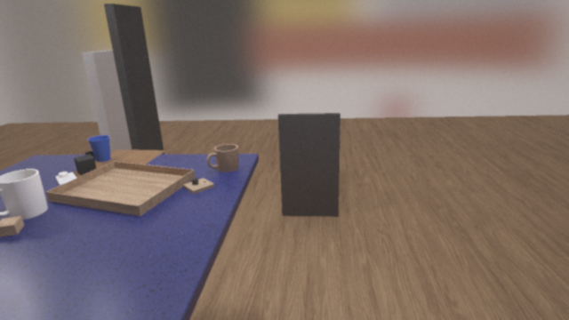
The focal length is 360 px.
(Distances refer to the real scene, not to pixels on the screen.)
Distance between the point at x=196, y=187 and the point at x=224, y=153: 15.3 centimeters
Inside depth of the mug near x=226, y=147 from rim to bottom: 6.6 centimeters
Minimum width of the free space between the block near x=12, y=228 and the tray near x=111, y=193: 11.6 centimeters
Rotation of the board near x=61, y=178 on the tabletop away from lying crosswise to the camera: 51°
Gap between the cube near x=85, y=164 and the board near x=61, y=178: 1.5 centimeters
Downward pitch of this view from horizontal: 20°
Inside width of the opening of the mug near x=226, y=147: 6.7 centimeters
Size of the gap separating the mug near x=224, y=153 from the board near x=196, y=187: 6.0 centimeters
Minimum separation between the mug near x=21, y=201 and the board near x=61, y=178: 11.5 centimeters
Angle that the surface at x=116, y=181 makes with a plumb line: 90°
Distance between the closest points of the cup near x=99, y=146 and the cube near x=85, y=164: 4.9 centimeters
